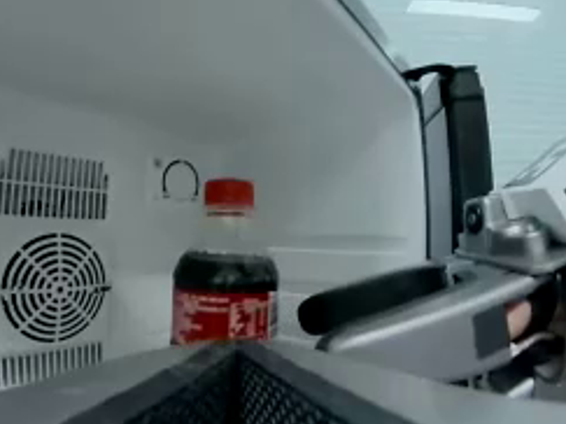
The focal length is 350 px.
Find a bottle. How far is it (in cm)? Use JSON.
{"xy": [222, 276], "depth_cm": 18.4}
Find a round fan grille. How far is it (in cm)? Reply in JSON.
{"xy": [47, 283], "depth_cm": 22.7}
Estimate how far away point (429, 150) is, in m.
0.26
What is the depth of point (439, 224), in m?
0.24
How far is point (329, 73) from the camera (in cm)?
21.1
